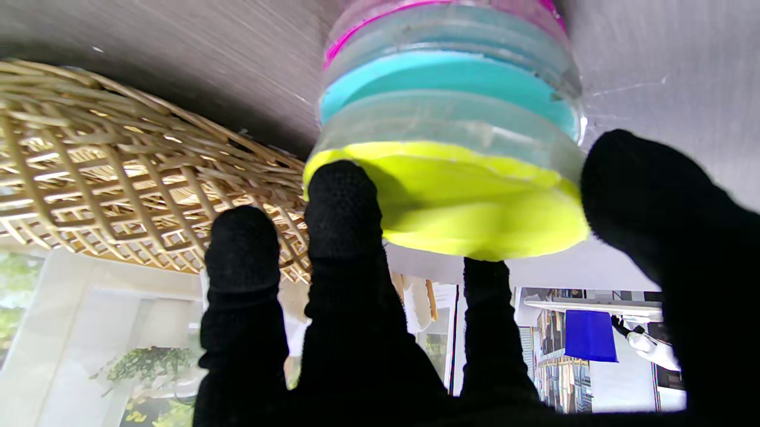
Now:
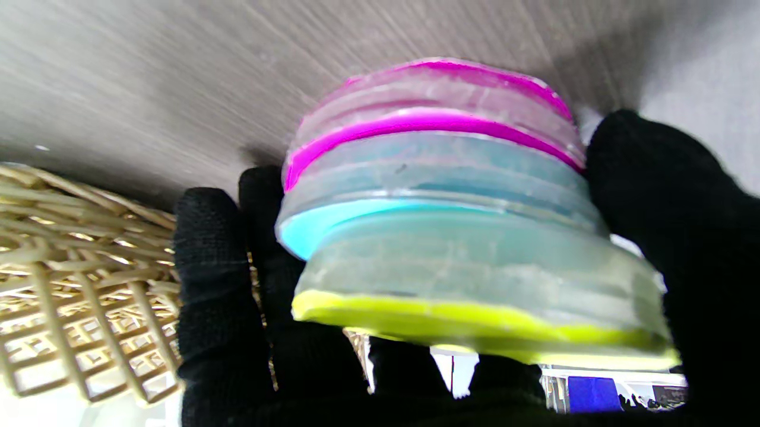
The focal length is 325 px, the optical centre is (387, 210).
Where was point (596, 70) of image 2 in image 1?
out of view
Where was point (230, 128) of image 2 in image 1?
[260, 23]
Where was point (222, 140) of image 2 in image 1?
[253, 36]
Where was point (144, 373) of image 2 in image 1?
[200, 241]
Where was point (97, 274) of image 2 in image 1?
[157, 158]
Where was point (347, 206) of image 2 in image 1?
[362, 71]
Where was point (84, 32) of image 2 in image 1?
out of view
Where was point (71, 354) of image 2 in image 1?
[147, 217]
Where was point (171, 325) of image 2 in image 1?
[216, 208]
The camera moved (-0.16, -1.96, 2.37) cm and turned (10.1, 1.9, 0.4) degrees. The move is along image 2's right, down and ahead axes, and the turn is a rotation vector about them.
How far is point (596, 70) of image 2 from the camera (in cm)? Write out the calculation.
Same point in image 1: out of view, so can't triangulate
Depth ≈ 7.0 cm
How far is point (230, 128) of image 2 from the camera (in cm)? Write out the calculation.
Same point in image 1: (260, 23)
Lens distortion: small
Without the rotation = (260, 23) rotated by (-10.1, -1.9, -0.4) degrees = (257, 92)
Parallax in y = 92 - 128 = -36 px
Pixels from centre = 92 - 210 = -118 px
Depth = (focal length × move down - pixels from centre × move ahead) / parallax = (325 × (-1.96) - (-118) × 2.37) / (-36) = (-637 - (-279.66)) / (-36) = -357.34 / (-36) = 9.9 cm
